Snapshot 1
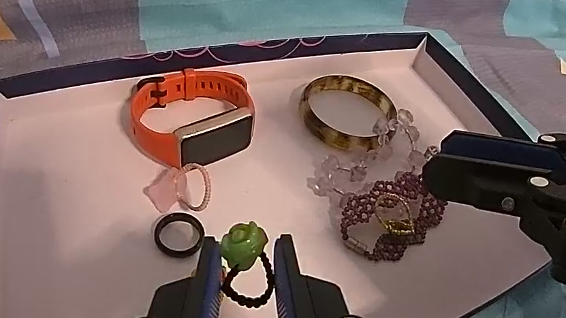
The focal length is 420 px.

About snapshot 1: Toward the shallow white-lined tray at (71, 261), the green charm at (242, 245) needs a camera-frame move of 2.9 inches to the left, 0.8 inches down and 1.6 inches forward.
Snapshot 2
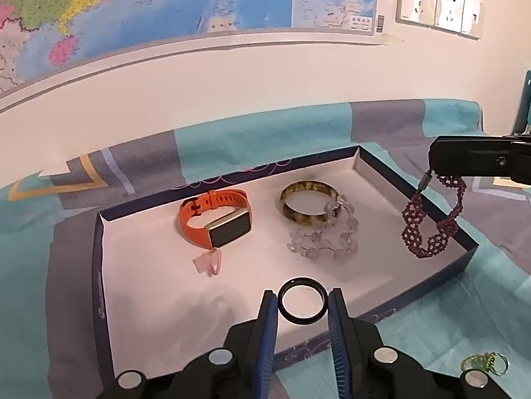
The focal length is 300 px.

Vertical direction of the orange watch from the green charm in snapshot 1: up
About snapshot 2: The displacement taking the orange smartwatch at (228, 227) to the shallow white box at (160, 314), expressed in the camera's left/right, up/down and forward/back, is 1.7 inches to the left, 2.5 inches down and 1.9 inches back.
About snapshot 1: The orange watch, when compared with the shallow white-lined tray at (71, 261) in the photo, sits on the right.
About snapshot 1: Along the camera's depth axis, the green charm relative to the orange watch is closer.
